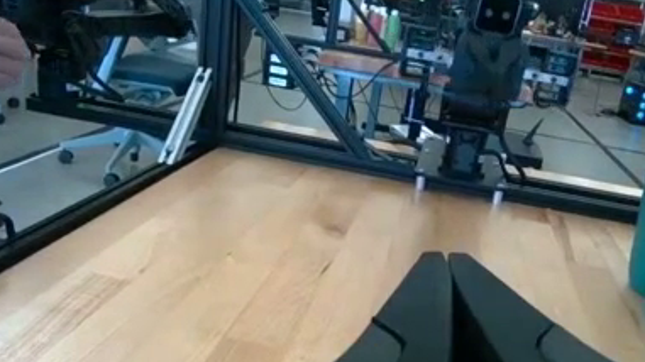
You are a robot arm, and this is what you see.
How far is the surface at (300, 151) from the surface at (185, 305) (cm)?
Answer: About 39 centimeters
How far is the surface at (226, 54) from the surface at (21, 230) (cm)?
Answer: About 36 centimeters
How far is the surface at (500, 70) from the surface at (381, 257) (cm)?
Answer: About 22 centimeters
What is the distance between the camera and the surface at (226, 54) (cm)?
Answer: About 77 centimeters
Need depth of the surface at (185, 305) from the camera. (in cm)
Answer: About 43 centimeters
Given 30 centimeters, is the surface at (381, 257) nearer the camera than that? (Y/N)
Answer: N
